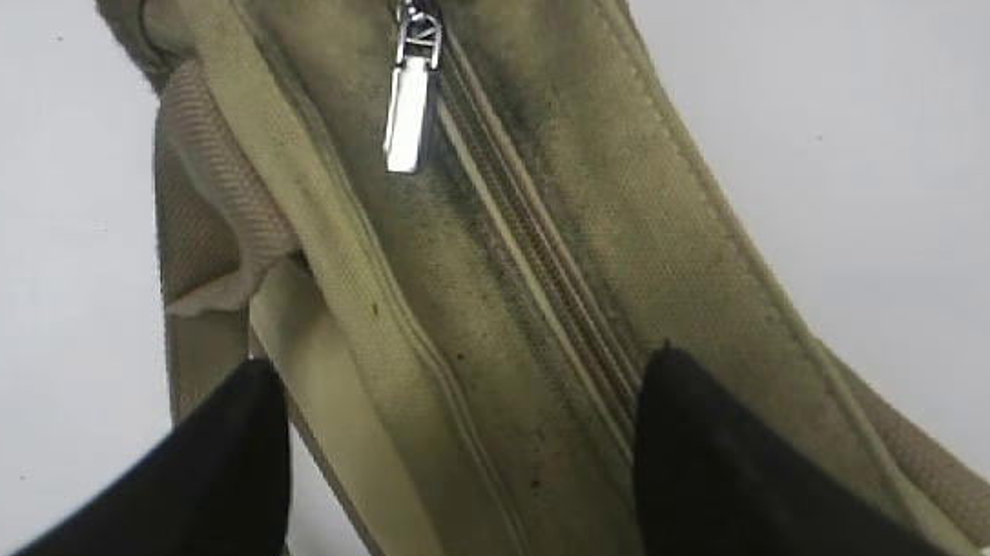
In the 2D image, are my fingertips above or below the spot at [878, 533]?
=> above
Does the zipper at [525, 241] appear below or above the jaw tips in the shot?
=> above
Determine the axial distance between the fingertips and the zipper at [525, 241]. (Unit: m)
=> 0.068 m
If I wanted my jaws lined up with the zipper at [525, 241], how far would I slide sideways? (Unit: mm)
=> right: 13 mm
